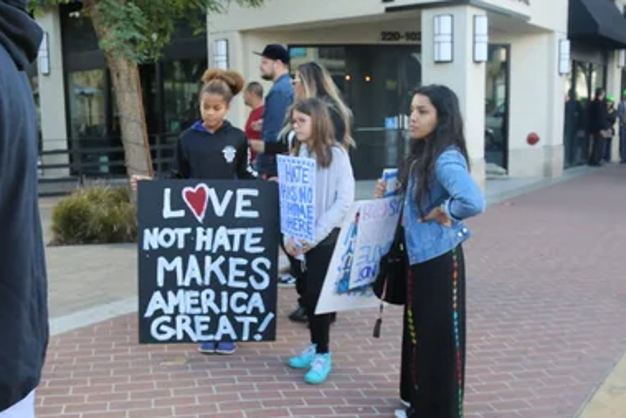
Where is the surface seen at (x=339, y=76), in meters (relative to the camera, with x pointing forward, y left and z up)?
(15.28, -0.53, 2.71)

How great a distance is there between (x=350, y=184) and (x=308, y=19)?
9.66m

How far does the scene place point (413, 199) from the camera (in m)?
3.82

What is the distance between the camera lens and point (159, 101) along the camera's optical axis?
16.6 metres

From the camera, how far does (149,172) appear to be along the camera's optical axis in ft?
34.1

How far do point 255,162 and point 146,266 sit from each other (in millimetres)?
2191

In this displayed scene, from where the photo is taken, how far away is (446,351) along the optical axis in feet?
12.1

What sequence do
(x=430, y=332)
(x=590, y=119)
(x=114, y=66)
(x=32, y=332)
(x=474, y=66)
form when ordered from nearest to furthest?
(x=32, y=332) < (x=430, y=332) < (x=114, y=66) < (x=474, y=66) < (x=590, y=119)

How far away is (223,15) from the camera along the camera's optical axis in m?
14.3

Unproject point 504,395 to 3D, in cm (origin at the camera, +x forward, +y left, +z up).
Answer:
(437, -111, -109)

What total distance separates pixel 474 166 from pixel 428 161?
936 centimetres

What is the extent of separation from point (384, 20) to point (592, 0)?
6329mm

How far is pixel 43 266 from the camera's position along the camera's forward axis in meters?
1.60

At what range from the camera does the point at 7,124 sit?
126 cm

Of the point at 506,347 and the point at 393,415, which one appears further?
the point at 506,347

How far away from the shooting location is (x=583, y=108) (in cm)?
1988

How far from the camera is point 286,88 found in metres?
6.07

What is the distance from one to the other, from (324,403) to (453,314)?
974mm

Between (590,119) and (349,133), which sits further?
(590,119)

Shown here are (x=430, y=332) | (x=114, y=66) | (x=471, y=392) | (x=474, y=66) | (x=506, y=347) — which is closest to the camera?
(x=430, y=332)

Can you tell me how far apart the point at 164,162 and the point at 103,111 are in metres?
3.47

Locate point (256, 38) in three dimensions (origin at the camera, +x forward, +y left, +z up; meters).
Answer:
(14.52, 1.11, 3.33)

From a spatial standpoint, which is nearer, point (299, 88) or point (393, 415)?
point (393, 415)
